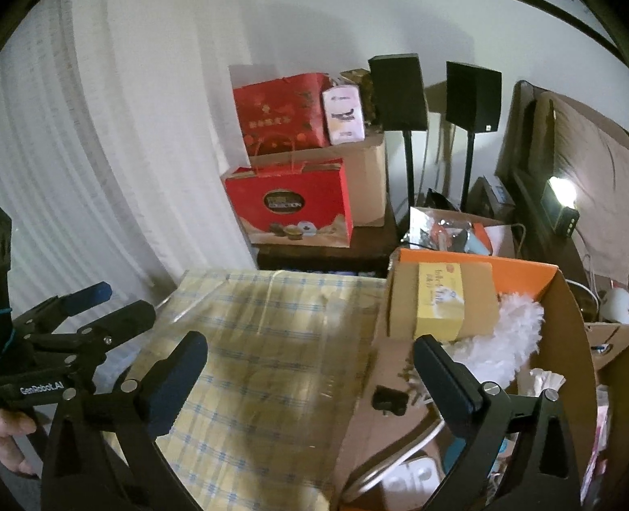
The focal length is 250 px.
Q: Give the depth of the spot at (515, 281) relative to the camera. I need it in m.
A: 0.241 meters.
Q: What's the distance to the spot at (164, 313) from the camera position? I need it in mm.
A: 396 millimeters.
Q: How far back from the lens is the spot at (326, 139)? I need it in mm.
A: 623 millimeters.
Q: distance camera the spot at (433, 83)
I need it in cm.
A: 68.0 centimeters.
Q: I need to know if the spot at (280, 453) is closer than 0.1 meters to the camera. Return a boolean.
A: False
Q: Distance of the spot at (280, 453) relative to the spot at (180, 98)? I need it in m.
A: 0.621 meters.
